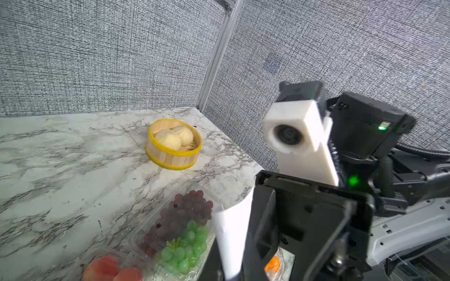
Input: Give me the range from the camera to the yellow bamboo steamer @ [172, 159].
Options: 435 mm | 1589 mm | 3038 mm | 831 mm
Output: 435 mm
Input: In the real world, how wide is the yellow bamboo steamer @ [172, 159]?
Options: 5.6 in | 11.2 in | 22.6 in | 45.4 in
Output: 5.6 in
